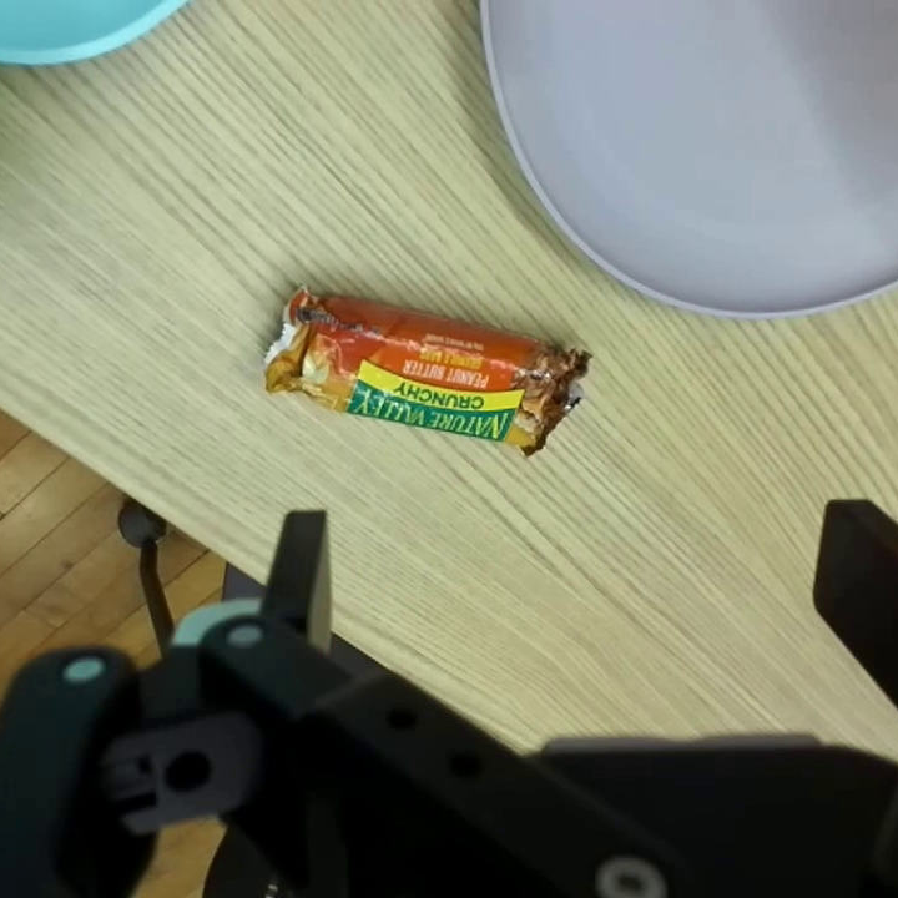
Please tell me the depth of the grey plate at (782,150) as seen from the camera. I need it in centimetres. No need to be exact.
Answer:
approximately 34 centimeters
I'd like the real length of the snack bar at (428,369), please. I need it in centimetres. No need to be exact.
Answer:
approximately 12 centimeters
how wide the snack bar at (428,369) is, in centimetres? No need to be exact.
Answer:
approximately 4 centimeters
depth from camera for the table at (159,188)
I need it in centimetres. No need to be exact.
Answer:
approximately 31 centimeters
